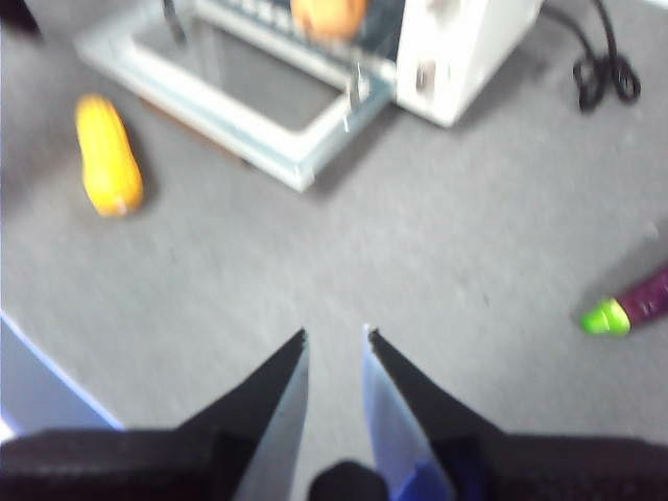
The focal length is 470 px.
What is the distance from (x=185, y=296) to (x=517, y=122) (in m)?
0.384

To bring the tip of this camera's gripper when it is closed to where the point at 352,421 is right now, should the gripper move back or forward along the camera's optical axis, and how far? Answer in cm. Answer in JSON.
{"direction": "forward", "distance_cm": 21.6}

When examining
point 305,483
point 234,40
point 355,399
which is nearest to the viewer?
point 305,483

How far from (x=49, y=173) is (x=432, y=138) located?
38.1 cm

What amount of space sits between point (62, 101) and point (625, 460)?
1.921 ft

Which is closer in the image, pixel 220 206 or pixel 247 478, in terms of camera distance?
pixel 247 478

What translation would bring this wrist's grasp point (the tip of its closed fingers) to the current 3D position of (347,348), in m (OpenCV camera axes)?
(0.004, 0.054, 0.245)

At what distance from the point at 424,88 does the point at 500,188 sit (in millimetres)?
123

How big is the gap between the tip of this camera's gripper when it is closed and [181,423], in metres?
0.261

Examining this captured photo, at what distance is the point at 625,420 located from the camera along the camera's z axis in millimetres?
356

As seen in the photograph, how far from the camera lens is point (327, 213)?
1.457ft

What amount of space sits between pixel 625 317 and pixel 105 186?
1.444 ft

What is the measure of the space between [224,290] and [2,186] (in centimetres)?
24.4

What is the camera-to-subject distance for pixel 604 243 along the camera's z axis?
43.5cm

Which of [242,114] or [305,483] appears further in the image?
[242,114]

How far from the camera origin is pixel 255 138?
17.00 inches

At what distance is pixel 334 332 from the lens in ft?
1.262

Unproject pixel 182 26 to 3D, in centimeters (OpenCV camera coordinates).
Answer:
(-19.4, -27.0, 57.3)

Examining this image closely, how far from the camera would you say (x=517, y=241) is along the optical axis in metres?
0.434

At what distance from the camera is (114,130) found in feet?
1.444

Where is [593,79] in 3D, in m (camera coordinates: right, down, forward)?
(0.269, -0.182, 0.507)

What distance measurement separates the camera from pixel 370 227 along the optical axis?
0.438 m

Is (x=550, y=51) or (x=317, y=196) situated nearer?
(x=317, y=196)

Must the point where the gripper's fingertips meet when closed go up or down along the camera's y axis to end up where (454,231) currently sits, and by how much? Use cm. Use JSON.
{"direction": "up", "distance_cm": 4.3}

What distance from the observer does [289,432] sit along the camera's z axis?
10.8cm

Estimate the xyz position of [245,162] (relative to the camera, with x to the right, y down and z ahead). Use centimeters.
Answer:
(-9.7, -8.7, 47.2)

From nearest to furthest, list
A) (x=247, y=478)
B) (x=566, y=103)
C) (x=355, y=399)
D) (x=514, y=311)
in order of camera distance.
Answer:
(x=247, y=478) < (x=355, y=399) < (x=514, y=311) < (x=566, y=103)
